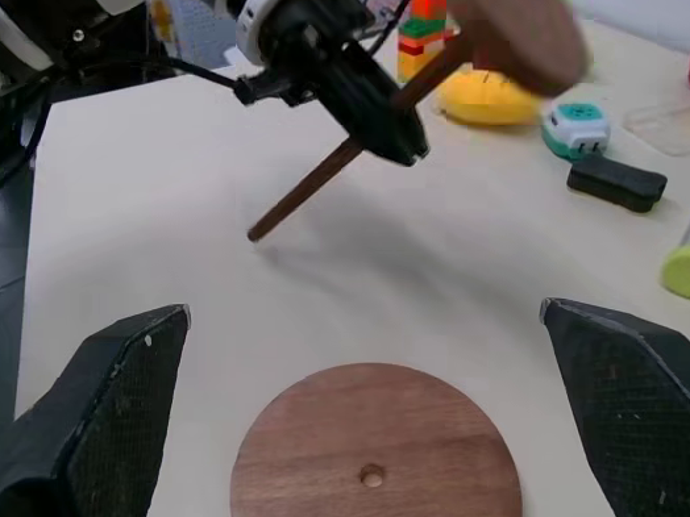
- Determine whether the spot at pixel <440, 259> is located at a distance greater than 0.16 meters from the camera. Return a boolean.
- true
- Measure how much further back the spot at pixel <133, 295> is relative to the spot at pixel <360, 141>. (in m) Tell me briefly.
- Looks like 0.08 meters.
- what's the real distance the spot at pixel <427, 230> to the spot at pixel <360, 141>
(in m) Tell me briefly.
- Looks like 0.15 meters.
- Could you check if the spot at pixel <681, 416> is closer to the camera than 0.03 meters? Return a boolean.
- false
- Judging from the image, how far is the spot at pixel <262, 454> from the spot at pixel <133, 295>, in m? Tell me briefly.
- It comes to 0.17 meters.
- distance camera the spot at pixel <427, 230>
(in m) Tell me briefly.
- It's roughly 0.42 meters from the lens.
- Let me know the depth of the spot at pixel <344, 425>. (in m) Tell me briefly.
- About 0.28 meters.
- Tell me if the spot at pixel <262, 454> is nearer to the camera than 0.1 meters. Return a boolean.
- false
